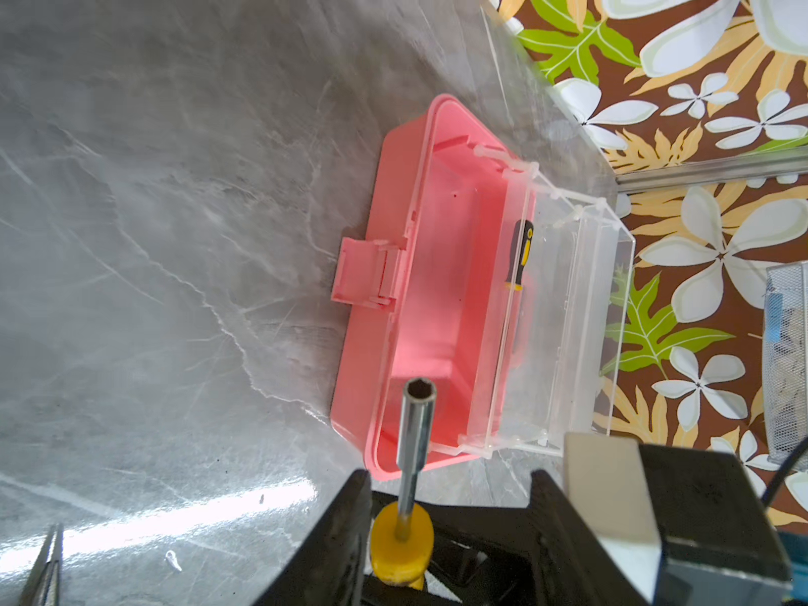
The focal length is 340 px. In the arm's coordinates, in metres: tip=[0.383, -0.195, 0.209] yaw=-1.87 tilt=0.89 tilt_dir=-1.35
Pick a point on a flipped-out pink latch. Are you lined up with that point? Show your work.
Flipped-out pink latch: pixel (371, 263)
Going straight down, the gripper lands at: (404, 471)
Offset right in the image ~ 0.085 m (measured in the arm's xy plane; from this camera angle, the point appears left of the landing spot)
Offset up in the image ~ 0.065 m
Image right, in the arm's axes = (cos(yaw), sin(yaw)) = (cos(-1.87), sin(-1.87)) = (-0.295, -0.956)
Image up, in the arm's axes = (-sin(yaw), cos(yaw)) = (0.956, -0.295)
Move = offset right * image right + offset up * image up = 0.085 * (-0.295, -0.956) + 0.065 * (0.956, -0.295) = (0.037, -0.100) m
New position = tip + move = (0.383, -0.195) + (0.037, -0.100) = (0.420, -0.295) m
Distance to move = sqrt(0.037**2 + (-0.100)**2) = 0.107 m
Lined up (within 0.02 m)? 0.107 >= 0.02, so no
